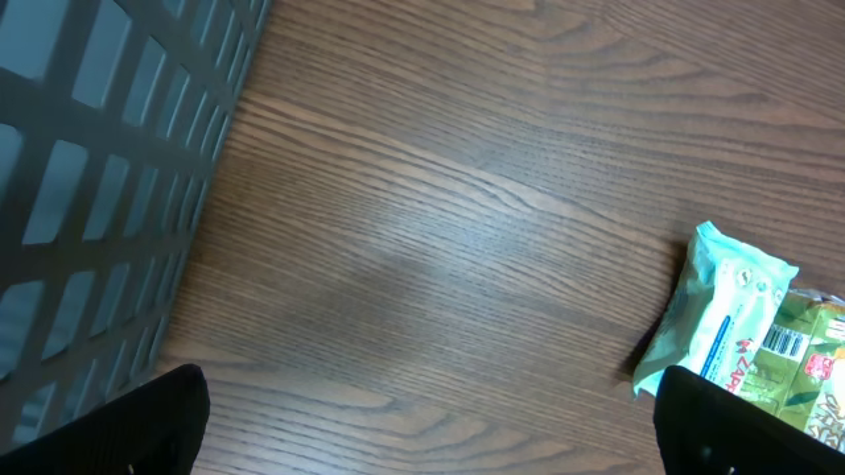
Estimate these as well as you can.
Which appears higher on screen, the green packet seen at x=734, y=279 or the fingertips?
In the photo, the green packet seen at x=734, y=279 appears higher than the fingertips.

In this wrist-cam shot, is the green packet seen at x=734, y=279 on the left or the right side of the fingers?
Right, judging by the image.

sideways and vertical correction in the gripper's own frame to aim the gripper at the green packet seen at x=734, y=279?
It's 7.9 in right and 2.8 in down in the gripper's frame.

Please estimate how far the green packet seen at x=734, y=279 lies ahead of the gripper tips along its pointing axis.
Still 6.5 in.

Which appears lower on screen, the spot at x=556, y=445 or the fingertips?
The spot at x=556, y=445 is lower in the shot.

